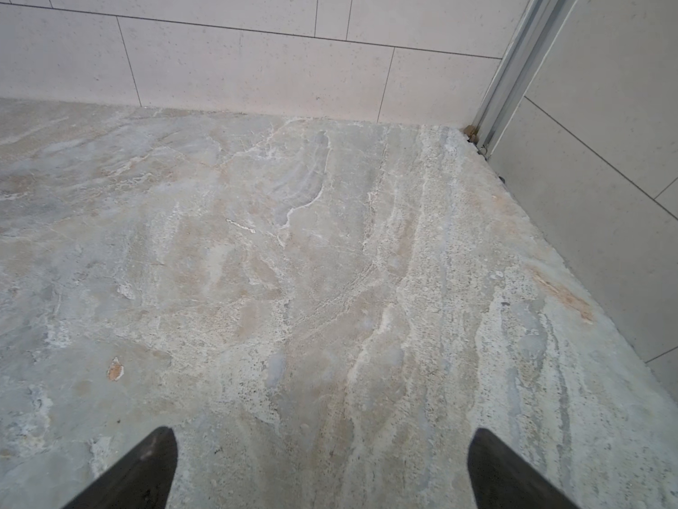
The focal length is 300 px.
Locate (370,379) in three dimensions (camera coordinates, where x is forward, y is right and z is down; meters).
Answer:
(0.177, 0.018, 0.068)

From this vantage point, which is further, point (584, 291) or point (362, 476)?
point (584, 291)

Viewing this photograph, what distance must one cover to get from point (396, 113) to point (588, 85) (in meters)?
0.205

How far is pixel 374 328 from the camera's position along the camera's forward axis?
20.0cm

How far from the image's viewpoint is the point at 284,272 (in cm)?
22.0

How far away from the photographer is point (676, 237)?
0.250 m

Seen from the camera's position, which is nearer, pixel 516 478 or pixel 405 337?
pixel 516 478

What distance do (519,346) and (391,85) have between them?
0.337 meters

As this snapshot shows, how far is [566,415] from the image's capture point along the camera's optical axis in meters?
0.180

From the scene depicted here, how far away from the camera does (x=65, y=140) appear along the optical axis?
295 mm

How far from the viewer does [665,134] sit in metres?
0.258

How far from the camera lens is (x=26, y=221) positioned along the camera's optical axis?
221 mm

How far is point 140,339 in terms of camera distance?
0.566 ft

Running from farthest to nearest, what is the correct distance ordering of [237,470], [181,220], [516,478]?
[181,220]
[237,470]
[516,478]

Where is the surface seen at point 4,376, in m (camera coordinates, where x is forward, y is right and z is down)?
(0.149, -0.178, 0.060)

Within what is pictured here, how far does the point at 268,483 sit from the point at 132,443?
0.069 metres

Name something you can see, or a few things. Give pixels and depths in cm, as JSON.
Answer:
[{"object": "table", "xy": [273, 261], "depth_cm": 22.6}]

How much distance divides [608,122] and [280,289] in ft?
1.097
